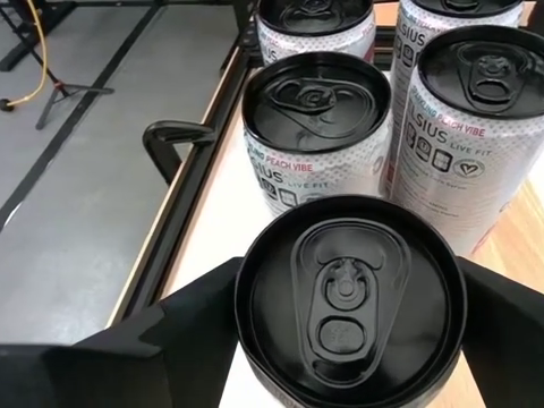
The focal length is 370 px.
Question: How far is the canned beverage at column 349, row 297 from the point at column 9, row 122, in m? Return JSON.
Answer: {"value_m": 2.260}

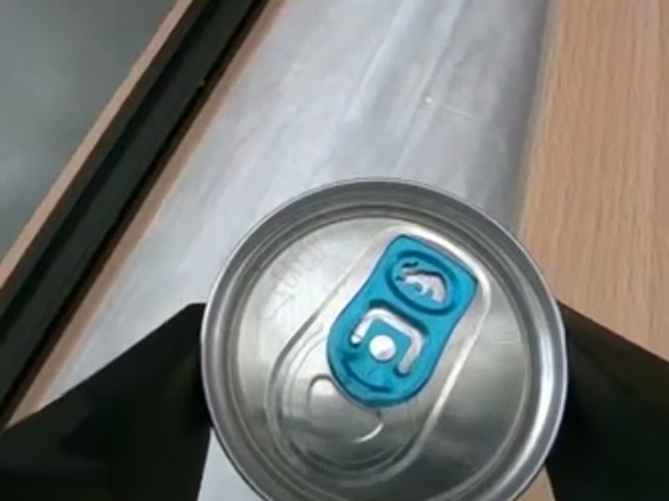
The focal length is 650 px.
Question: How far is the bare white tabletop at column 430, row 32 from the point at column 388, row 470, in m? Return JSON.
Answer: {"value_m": 0.199}

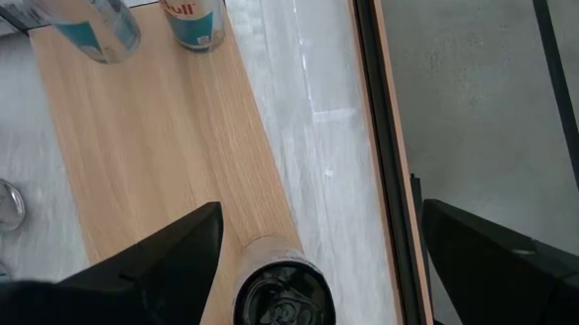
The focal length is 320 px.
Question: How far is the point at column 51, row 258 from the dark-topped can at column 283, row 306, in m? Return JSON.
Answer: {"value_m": 0.304}

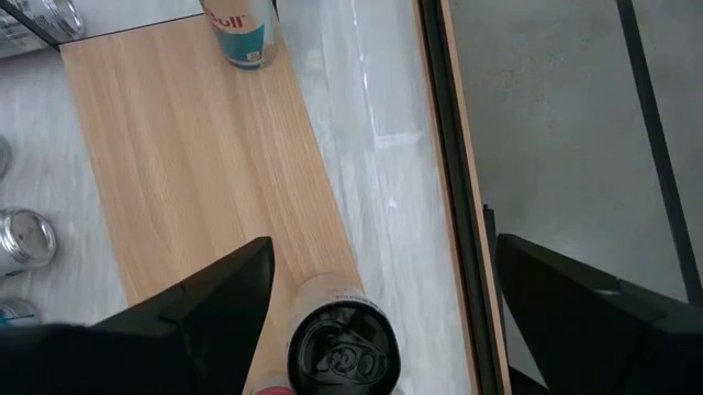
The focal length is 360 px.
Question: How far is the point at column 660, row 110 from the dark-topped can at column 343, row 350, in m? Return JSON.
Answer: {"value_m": 1.809}

